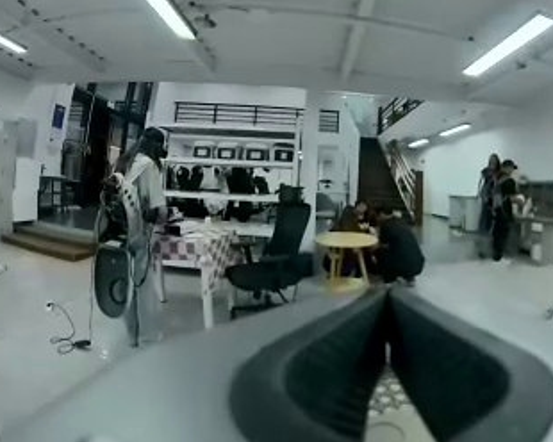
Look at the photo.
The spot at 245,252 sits 258cm from the camera.
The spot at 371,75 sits 329cm from the camera.
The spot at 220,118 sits 673cm from the camera.
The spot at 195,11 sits 234cm from the camera.
